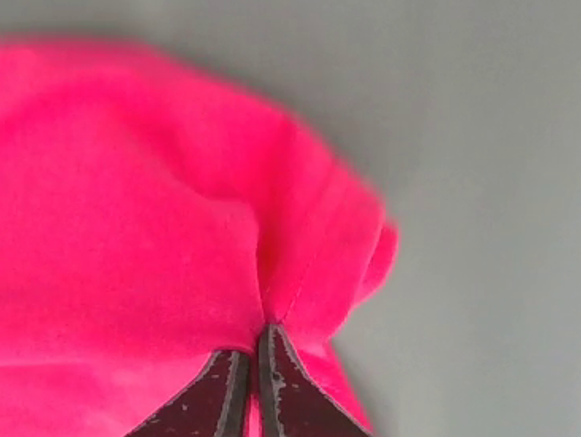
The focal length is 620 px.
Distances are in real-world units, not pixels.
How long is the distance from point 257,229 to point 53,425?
123 millimetres

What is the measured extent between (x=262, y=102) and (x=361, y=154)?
4.3 cm

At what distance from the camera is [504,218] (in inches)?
9.34

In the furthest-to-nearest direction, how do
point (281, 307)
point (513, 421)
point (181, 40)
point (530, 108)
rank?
point (513, 421) → point (530, 108) → point (181, 40) → point (281, 307)

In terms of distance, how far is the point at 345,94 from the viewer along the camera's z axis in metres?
0.212

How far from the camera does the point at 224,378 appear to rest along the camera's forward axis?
0.341ft

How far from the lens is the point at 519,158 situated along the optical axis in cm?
23.0

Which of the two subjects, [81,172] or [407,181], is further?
[407,181]

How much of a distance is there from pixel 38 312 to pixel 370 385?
0.135 metres

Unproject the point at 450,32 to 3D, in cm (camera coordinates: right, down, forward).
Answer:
(5.3, -6.1, 21.1)

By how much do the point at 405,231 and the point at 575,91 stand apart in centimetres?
7.7

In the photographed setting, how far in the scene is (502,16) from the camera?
0.698 feet

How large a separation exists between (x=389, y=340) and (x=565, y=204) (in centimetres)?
8.5

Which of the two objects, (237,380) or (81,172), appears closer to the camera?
(237,380)

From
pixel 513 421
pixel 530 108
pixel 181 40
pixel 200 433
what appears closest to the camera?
pixel 200 433

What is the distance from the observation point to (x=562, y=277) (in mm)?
250

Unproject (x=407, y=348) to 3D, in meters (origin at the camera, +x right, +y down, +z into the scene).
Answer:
(0.047, 0.052, 0.249)

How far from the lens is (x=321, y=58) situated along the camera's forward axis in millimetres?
207

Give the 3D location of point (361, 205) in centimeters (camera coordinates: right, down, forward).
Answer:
(2.2, -0.4, 19.5)

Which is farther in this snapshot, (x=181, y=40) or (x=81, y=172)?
(x=181, y=40)

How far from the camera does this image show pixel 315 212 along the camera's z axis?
18.7 centimetres

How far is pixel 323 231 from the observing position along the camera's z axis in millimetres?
185
